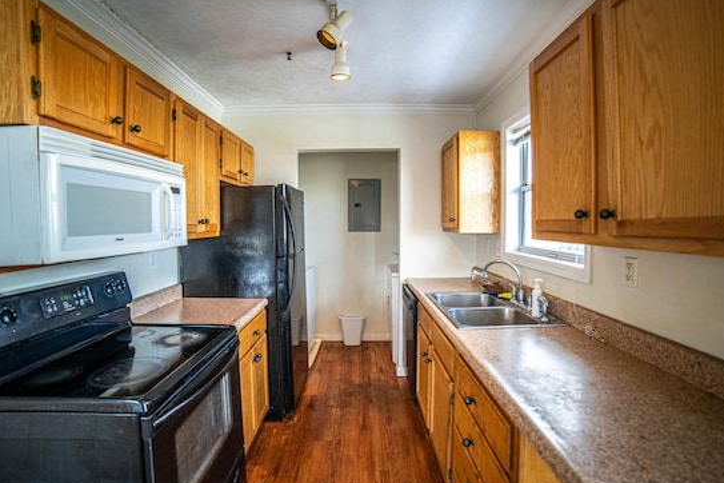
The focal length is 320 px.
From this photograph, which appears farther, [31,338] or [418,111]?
[418,111]

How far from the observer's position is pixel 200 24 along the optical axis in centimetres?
167

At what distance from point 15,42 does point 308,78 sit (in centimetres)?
165

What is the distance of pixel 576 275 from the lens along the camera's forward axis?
1552 millimetres

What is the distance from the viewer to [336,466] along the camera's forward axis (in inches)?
76.2

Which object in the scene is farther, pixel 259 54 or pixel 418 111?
pixel 418 111

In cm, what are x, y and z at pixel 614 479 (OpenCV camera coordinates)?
(49, 46, 64)

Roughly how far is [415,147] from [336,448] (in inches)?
96.1

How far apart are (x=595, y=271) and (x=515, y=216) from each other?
3.20ft

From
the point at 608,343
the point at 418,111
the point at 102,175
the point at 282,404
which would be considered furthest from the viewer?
the point at 418,111

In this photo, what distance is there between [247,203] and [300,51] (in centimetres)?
104

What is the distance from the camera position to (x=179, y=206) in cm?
148

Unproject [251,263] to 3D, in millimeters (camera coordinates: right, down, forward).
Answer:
(-761, 146, 2177)

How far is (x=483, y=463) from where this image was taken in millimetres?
1184

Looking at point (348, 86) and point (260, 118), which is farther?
point (260, 118)

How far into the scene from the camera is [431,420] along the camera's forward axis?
6.55 ft

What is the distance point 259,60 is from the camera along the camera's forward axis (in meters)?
2.05

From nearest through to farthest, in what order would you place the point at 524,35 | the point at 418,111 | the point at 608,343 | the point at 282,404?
1. the point at 608,343
2. the point at 524,35
3. the point at 282,404
4. the point at 418,111

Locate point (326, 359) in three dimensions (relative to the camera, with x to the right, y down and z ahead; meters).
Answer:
(-0.38, 1.24, 3.40)

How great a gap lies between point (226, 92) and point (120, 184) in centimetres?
178

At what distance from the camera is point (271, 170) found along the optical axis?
293cm

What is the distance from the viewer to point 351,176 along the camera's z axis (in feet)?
12.7

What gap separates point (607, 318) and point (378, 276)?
108 inches
